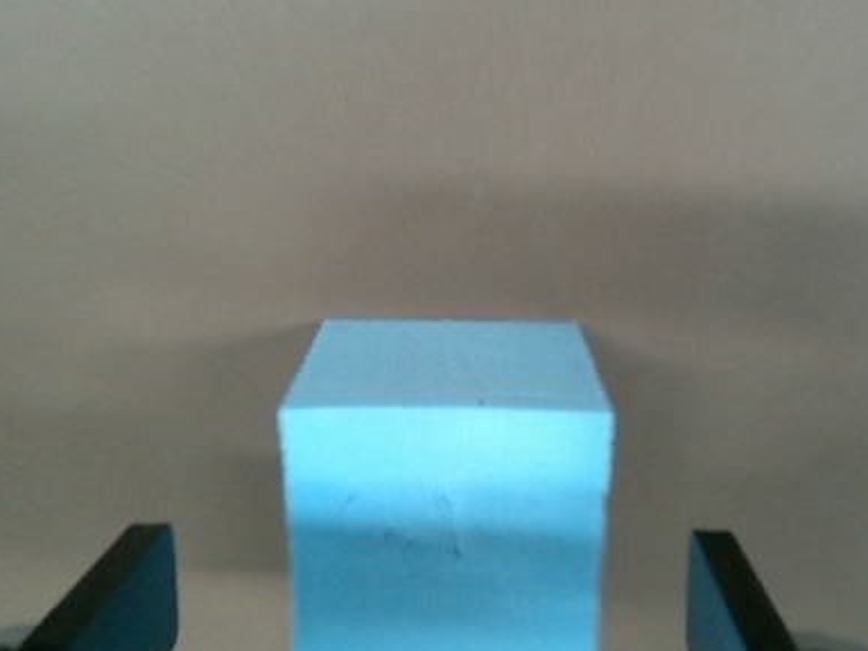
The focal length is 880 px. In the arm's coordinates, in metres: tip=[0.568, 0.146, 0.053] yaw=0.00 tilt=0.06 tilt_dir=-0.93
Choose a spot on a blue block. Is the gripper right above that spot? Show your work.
Blue block: at (446, 536)
Spot straight below the gripper: (440, 550)
Gap right in the picture ≈ 0.001 m
Gap up in the picture ≈ 0.003 m
Picture right, in the arm's axes = (cos(yaw), sin(yaw)) = (cos(0.00), sin(0.00)) = (1.000, 0.000)
Picture up, in the arm's axes = (-sin(yaw), cos(yaw)) = (0.000, 1.000)
Move = gap right * picture right + gap up * picture up = 0.001 * (1.000, 0.000) + 0.003 * (0.000, 1.000) = (0.001, 0.003) m
Goal = tip + move = (0.568, 0.146) + (0.001, 0.003) = (0.569, 0.149) m
Length of the move = sqrt(0.001^2 + 0.003^2) = 0.003 m
Lined up (within 0.02 m)? 0.003 < 0.02, so yes
